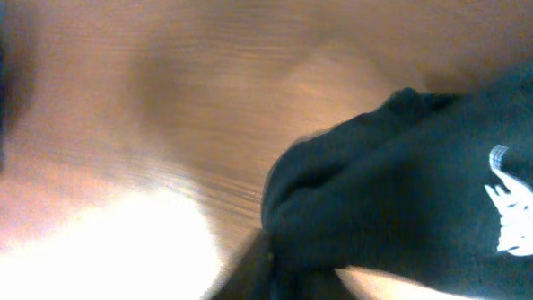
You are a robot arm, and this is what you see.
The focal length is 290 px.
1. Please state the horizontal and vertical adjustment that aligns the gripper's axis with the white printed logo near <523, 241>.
Right 175 mm, then down 86 mm.
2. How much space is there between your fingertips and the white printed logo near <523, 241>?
Approximately 215 mm.
